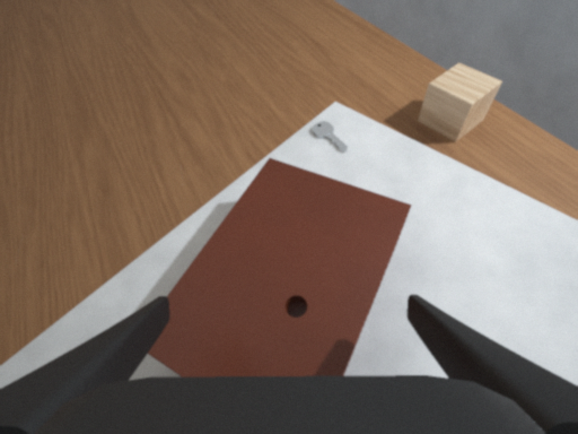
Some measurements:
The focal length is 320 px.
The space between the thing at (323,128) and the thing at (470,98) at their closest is 3.1 in.
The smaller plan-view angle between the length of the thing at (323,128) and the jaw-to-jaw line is 58 deg.
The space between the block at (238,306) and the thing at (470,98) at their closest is 4.9 in.
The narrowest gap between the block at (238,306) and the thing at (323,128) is 2.8 in.
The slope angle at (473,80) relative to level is 0 deg.
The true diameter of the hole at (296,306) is 0.5 in.
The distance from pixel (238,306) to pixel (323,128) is 8.2 in.
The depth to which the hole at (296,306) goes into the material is 0.4 in.
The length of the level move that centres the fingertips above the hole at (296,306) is 0.4 in.
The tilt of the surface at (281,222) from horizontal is 0 deg.
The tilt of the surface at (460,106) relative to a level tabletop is 89 deg.
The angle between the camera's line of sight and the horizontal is 56 deg.
